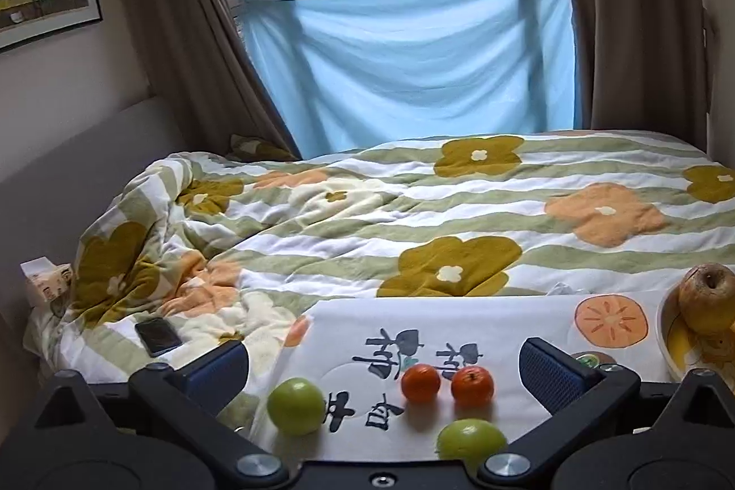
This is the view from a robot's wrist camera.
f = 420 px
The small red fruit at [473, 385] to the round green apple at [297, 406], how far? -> Around 152 millimetres.
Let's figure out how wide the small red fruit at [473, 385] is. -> I'd say 38 millimetres.
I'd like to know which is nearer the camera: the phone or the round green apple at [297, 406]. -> It looks like the round green apple is nearer.
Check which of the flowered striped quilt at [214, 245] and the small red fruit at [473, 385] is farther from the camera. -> That's the flowered striped quilt.
